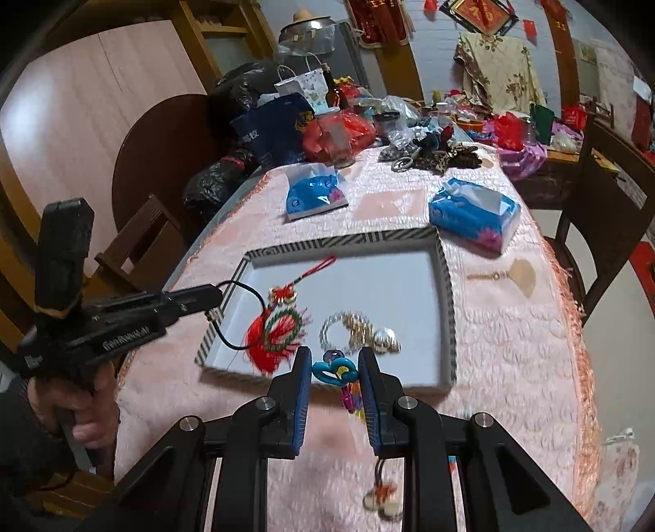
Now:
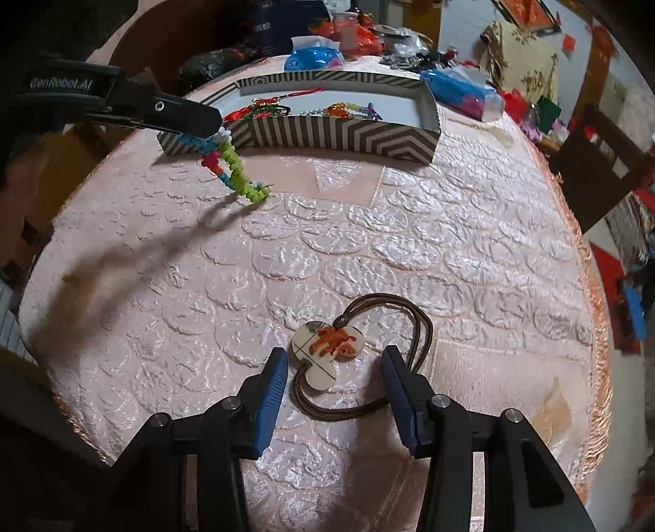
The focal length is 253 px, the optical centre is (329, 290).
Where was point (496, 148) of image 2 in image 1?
[516, 309]
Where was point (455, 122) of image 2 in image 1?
[475, 280]
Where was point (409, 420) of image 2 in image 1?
on the gripper
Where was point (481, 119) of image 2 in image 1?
[499, 253]
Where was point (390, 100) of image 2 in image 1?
[405, 262]
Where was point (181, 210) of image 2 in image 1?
hidden
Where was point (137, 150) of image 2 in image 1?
[174, 341]
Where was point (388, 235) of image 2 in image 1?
hidden
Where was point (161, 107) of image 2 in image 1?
moved
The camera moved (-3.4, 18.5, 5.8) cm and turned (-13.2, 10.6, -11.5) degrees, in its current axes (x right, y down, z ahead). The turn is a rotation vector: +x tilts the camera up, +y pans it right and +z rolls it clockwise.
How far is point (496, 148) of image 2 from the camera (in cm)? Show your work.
Same point in image 1: (516, 309)
Lens distortion: too large to triangulate
Depth ≈ 23.2 cm
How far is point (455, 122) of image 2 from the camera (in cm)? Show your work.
Same point in image 1: (475, 280)
Lens distortion: too large to triangulate
Depth ≈ 26.2 cm
